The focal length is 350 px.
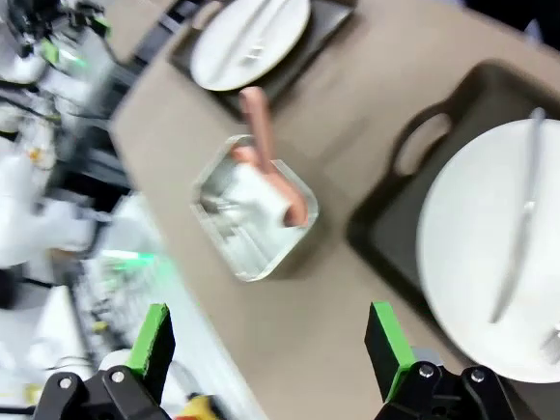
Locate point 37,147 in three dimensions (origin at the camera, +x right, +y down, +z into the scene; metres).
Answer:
(-1.490, -0.396, 1.775)

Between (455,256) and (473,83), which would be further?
(473,83)

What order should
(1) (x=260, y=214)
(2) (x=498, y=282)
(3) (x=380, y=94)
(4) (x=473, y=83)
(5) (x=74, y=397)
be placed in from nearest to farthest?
(5) (x=74, y=397)
(2) (x=498, y=282)
(4) (x=473, y=83)
(3) (x=380, y=94)
(1) (x=260, y=214)

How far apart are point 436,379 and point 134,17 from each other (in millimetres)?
2026

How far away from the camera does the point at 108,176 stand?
6.132 ft

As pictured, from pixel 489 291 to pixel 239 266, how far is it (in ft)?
0.90

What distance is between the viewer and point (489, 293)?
0.28 meters

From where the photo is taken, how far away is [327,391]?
14.09 inches

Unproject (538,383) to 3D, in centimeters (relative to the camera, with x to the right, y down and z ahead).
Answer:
(24.4, 16.1, 23.5)

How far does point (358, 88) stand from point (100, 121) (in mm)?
1589

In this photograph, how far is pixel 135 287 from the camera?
2.741ft

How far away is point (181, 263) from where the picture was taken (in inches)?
21.60

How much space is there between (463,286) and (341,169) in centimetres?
20.7

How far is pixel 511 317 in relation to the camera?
26.5cm

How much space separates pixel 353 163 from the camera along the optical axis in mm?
425

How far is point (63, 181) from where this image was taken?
1.69 m

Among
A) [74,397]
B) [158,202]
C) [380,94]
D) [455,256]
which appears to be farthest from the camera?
[158,202]

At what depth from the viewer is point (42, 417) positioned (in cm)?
6.6

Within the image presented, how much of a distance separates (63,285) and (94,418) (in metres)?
1.21

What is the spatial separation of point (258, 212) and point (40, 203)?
0.52m

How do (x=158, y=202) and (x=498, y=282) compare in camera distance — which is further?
(x=158, y=202)

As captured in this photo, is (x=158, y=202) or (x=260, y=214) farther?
(x=158, y=202)

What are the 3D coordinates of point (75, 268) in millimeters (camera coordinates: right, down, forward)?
(-719, 203, 1080)
